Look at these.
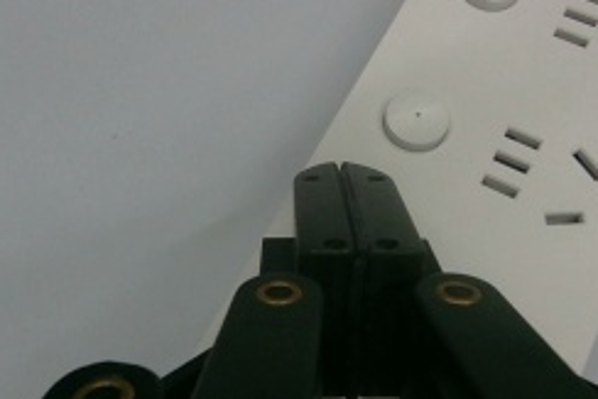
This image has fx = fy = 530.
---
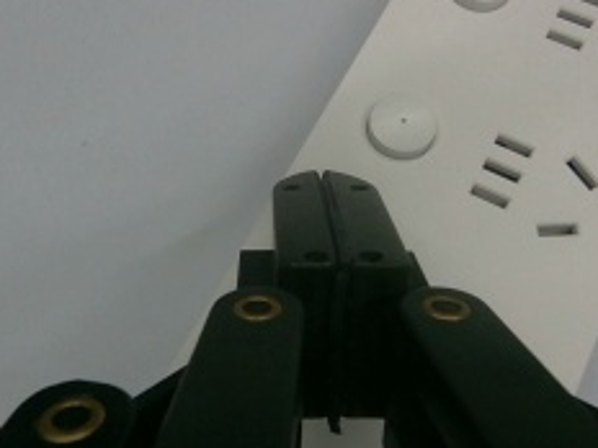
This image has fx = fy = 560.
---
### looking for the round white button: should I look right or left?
Right

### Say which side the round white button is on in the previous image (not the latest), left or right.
Right

